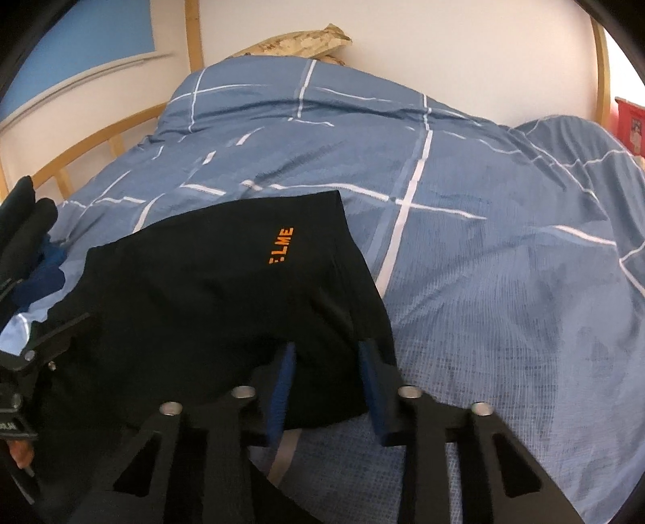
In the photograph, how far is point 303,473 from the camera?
8.2 cm

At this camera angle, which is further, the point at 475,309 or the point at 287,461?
the point at 475,309

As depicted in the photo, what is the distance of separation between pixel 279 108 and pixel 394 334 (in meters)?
0.64

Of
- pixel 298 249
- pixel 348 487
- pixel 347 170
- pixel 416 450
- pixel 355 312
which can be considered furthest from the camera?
pixel 347 170

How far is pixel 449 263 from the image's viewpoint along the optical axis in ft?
0.56

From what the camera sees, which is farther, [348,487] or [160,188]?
[160,188]

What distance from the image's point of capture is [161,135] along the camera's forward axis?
598 mm

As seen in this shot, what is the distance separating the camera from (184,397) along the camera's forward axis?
0.315ft

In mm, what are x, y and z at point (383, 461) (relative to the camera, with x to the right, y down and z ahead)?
(24, 78, 82)

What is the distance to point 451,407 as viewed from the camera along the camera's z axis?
68 millimetres

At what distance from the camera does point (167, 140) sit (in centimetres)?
56.3

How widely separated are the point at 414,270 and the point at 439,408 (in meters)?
0.12

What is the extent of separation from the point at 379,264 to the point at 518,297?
108 millimetres

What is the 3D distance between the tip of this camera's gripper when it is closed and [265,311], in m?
0.04

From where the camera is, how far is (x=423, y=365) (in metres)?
0.12

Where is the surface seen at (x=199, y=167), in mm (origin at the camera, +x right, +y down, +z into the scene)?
(-196, -170, 322)

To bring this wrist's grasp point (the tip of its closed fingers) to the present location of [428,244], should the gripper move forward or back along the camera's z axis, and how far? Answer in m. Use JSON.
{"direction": "forward", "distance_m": 0.062}

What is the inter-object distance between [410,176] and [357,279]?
0.560 ft

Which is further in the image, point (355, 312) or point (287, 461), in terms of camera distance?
point (355, 312)

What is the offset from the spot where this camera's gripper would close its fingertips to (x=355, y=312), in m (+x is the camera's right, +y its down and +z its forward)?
(0.015, -0.018, 0.003)

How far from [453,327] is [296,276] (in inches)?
3.87

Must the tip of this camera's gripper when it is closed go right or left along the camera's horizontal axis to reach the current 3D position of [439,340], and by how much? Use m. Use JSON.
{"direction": "right", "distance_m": 0.062}

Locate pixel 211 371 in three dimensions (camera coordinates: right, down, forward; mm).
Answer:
(-57, 46, 108)

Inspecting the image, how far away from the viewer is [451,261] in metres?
0.17

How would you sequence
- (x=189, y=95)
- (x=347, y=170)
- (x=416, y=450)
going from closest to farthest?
(x=416, y=450) → (x=347, y=170) → (x=189, y=95)

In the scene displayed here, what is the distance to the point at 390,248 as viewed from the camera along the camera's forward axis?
193 millimetres

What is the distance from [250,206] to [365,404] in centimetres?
19.6
